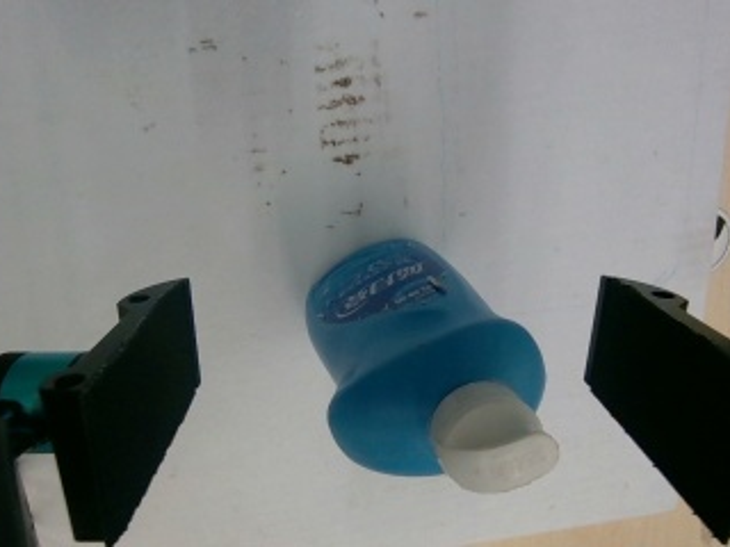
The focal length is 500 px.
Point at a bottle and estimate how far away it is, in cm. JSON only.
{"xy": [434, 368], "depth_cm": 16.7}
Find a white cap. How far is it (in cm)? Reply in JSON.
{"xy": [496, 450], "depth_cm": 14.0}
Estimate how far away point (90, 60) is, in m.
0.279
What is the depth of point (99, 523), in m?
0.067
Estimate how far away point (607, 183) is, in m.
0.336
